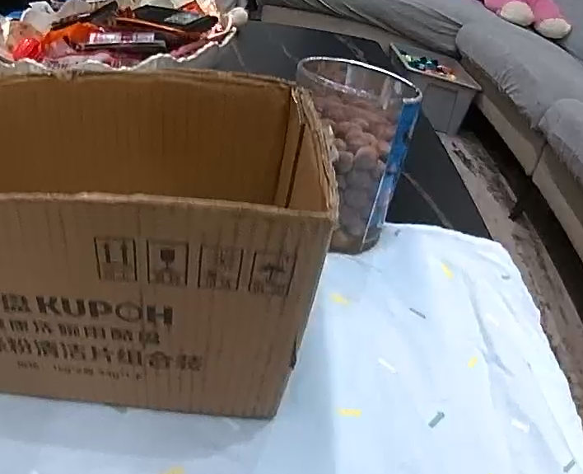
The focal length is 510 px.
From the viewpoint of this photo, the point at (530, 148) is 130.8 centimeters away.
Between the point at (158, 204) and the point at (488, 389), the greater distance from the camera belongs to the point at (488, 389).
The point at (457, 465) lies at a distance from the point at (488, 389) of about 7.5 centimeters.
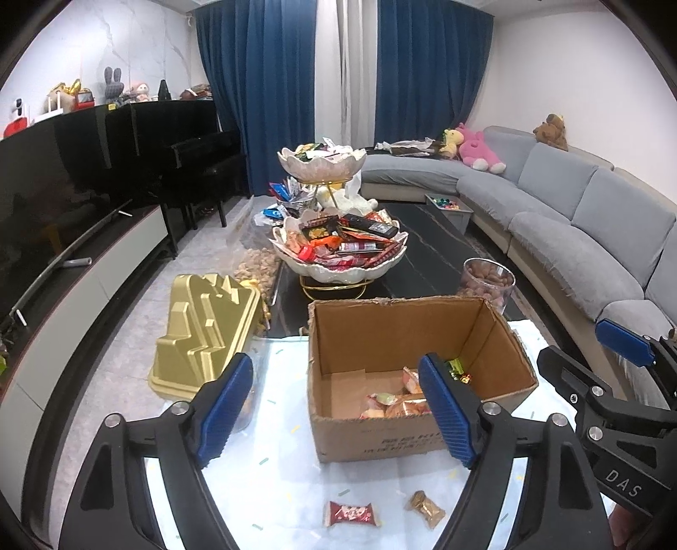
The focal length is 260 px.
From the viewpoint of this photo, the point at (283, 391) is 36.7 centimeters away.
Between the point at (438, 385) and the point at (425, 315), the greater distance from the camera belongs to the point at (425, 315).
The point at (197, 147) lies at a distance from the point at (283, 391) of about 178.1 centimeters.
